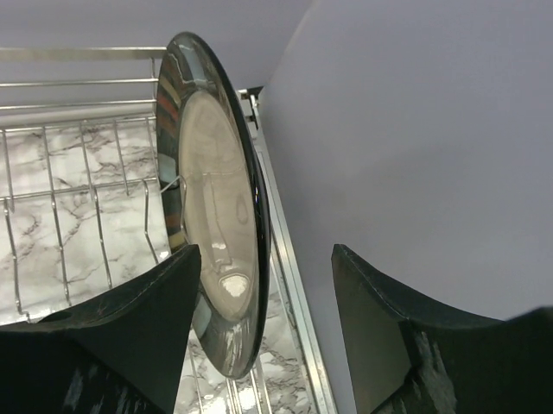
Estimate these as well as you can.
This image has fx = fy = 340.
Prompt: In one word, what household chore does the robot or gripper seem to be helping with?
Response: Dishes

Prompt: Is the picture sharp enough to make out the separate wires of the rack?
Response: Yes, the separate wires can be made out clearly.

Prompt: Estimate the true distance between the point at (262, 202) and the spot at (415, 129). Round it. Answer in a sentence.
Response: The actual distance between the point at (262, 202) and the spot at (415, 129) is close to 6 in.

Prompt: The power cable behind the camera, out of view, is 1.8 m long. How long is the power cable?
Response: The power cable is 1.8 m long.

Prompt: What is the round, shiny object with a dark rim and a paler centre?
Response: It looks like a plate or a shallow dish.

